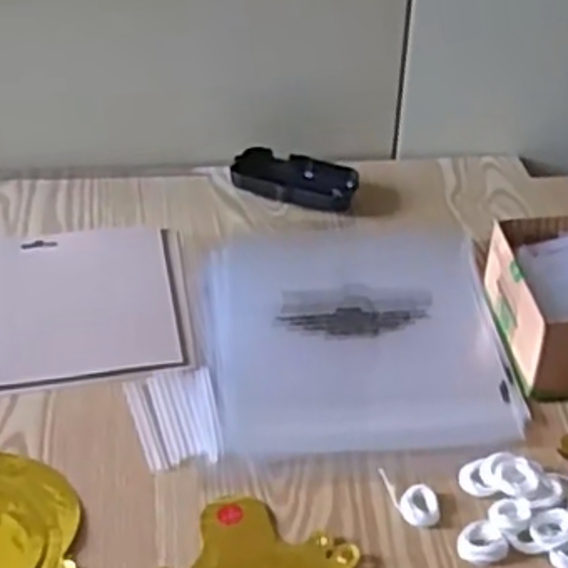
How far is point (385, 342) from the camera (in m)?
0.71
